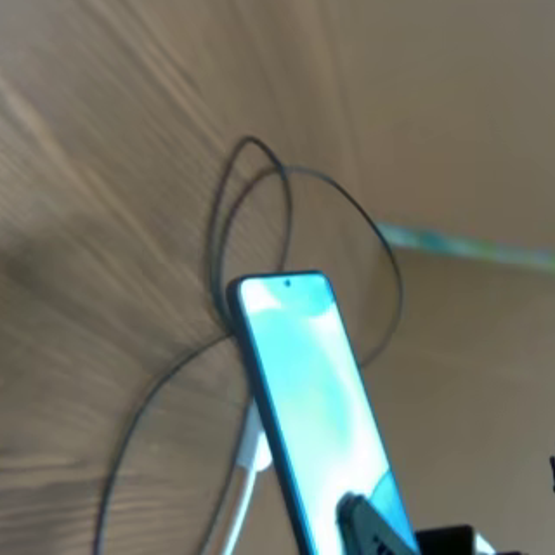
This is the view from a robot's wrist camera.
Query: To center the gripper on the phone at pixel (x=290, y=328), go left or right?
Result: right
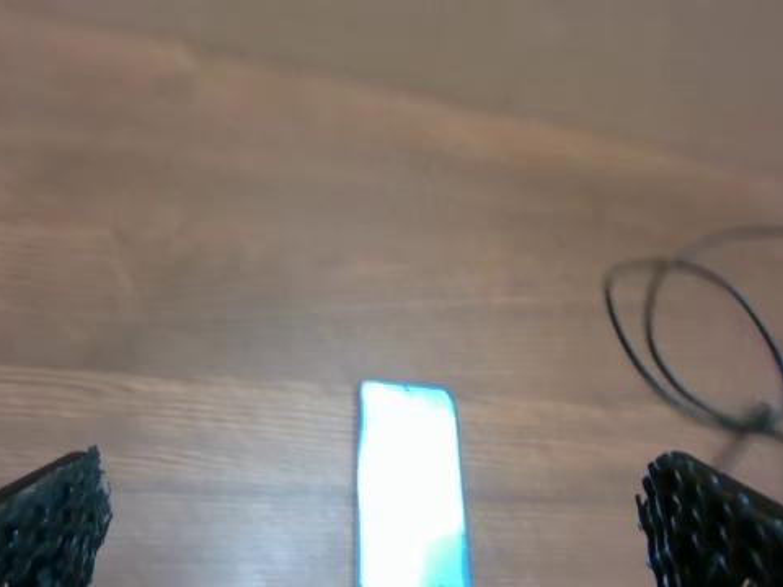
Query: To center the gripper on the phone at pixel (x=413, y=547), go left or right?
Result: right
